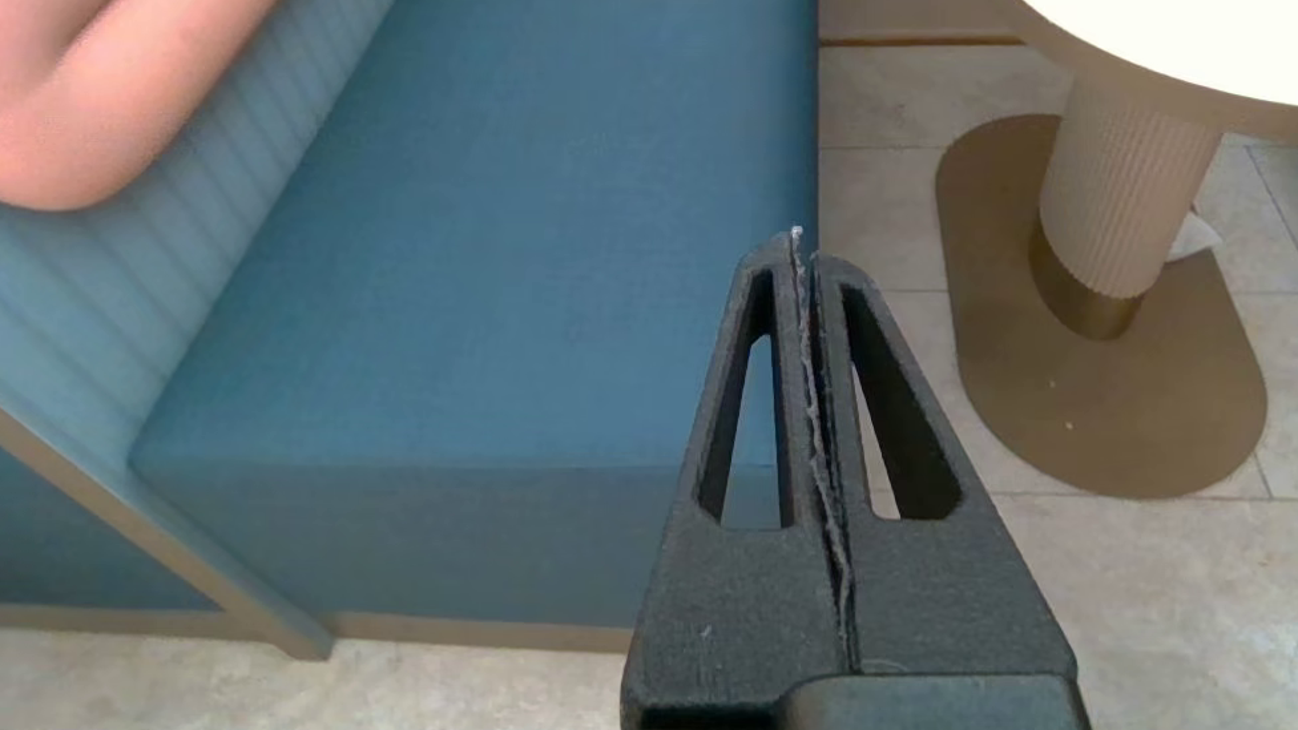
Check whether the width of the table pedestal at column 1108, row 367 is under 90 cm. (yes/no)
Yes
